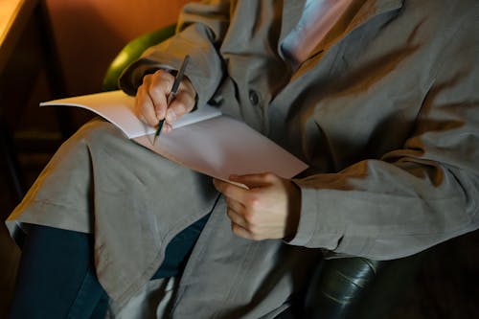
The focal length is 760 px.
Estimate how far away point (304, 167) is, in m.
1.070
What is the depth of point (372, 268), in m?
0.953
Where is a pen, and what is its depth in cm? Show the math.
Pixel: (172, 93)
Endpoints: (153, 144), (187, 55)
Size in pixels = √((187 - 153)² + (144 - 55)²) = 95 px
Actual size ≈ 13.8 cm
Distance from the camera = focal length × actual size / size in pixels = 760 × 13.8 / 95 = 110.4 cm
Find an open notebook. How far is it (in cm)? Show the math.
Pixel: (195, 139)
Endpoints: (42, 102), (303, 170)
Size in pixels = √((303 - 42)² + (170 - 102)²) = 270 px
Actual size ≈ 38.2 cm
Distance from the camera = focal length × actual size / size in pixels = 760 × 38.2 / 270 = 107.5 cm
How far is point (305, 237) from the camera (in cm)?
92.4
